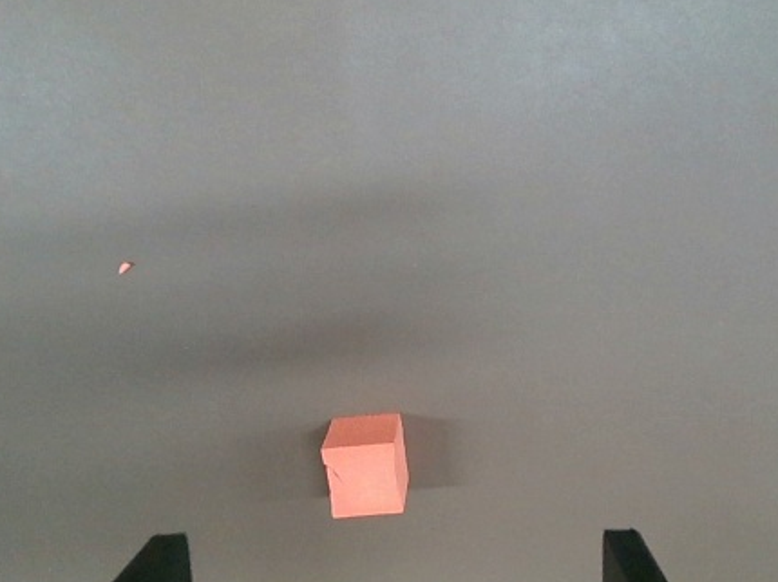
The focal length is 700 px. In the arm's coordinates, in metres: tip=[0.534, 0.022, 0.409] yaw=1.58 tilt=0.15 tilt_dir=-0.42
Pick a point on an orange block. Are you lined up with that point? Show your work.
Orange block: at (364, 456)
Going straight down, the gripper lands at: (456, 233)
Gap right in the picture ≈ -0.073 m
Gap up in the picture ≈ -0.170 m
Picture right, in the arm's axes = (cos(yaw), sin(yaw)) = (cos(1.58), sin(1.58)) = (-0.009, 1.000)
Picture up, in the arm's axes = (-sin(yaw), cos(yaw)) = (-1.000, -0.009)
Move = gap right × picture right + gap up × picture up = -0.073 × (-0.009, 1.000) + (-0.170) × (-1.000, -0.009) = (0.171, -0.071) m
Target = tip + move = (0.534, 0.022) + (0.171, -0.071) = (0.705, -0.049) m
Distance to move = √(0.171² + (-0.071)²) = 0.185 m
Lined up (within 0.02 m)? 0.185 ≥ 0.02, so no
